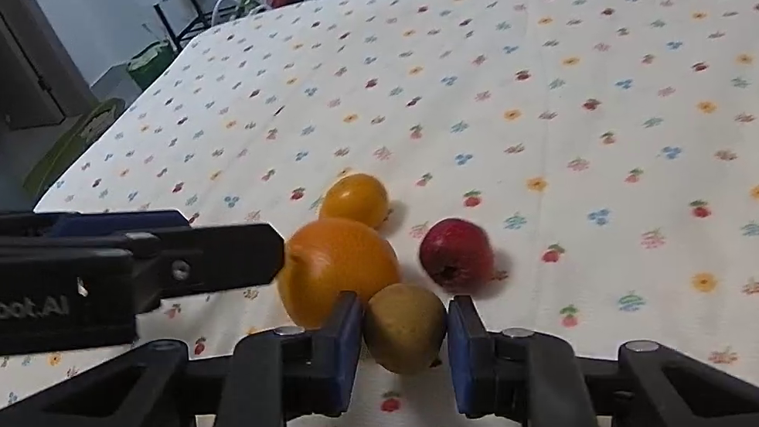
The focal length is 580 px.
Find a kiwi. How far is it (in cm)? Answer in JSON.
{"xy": [405, 328], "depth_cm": 12.8}
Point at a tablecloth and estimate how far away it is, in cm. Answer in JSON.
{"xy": [625, 92], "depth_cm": 24.7}
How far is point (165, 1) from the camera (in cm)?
196.6
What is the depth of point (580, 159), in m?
0.223
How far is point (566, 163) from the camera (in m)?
0.224
